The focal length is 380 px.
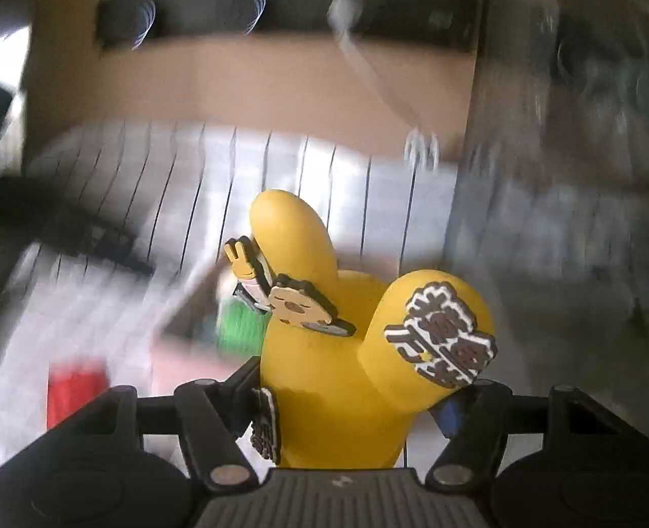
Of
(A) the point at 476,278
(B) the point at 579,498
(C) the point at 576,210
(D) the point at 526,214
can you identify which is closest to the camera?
(B) the point at 579,498

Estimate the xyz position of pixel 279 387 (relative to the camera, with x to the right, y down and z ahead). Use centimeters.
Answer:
(-1.4, 3.7, 11.0)

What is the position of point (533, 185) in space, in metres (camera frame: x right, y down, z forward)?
(0.134, -0.052, 0.215)

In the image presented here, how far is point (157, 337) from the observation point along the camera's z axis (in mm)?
287

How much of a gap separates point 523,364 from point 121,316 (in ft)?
1.334

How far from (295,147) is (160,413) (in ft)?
1.283

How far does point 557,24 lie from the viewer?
0.169 meters

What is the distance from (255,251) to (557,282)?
0.173 metres

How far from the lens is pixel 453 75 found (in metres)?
0.377

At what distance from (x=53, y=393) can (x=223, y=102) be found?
386 mm

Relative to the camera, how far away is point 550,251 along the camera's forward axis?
0.197m

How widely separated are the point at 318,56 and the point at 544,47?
0.891ft

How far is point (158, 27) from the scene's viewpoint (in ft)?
1.246

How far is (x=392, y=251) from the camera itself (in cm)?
43.4

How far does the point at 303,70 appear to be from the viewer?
40.5 centimetres

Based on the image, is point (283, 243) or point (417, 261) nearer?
point (283, 243)

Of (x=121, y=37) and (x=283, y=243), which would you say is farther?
(x=121, y=37)

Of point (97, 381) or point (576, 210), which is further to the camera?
point (97, 381)

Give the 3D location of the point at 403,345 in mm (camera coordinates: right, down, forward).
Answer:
(19, 20, 88)

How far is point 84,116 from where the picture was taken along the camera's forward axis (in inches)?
18.55

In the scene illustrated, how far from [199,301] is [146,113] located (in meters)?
0.298

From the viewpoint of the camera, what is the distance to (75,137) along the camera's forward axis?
1.591ft

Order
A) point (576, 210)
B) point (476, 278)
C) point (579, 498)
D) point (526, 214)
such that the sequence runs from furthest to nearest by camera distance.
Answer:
point (476, 278)
point (526, 214)
point (576, 210)
point (579, 498)
